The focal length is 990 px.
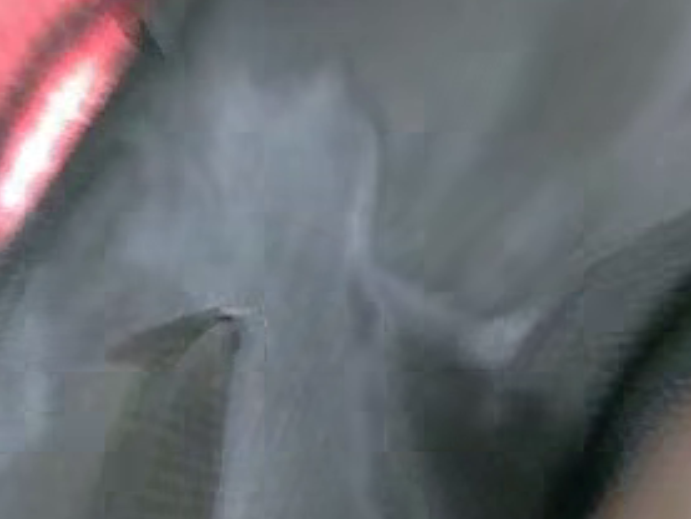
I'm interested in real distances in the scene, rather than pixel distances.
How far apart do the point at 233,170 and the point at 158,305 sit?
0.086ft

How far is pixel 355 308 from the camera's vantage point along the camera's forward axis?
154 millimetres

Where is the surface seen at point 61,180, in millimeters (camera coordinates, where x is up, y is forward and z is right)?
(14, 177, -50)

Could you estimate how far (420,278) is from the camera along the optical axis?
0.491 ft

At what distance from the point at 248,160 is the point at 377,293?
0.036m

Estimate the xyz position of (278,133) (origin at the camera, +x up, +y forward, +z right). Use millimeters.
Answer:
(22, 171, -11)

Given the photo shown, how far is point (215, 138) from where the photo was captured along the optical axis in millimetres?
174

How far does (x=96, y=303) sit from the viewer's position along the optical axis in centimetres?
16.8

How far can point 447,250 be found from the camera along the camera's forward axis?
0.150 meters

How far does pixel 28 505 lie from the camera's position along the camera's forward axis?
71 mm

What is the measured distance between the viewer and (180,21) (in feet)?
0.603

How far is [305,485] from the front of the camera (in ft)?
0.480

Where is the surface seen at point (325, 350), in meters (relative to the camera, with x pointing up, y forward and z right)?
(-0.014, 0.153, -0.003)

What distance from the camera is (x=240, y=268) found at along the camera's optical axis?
0.541 feet
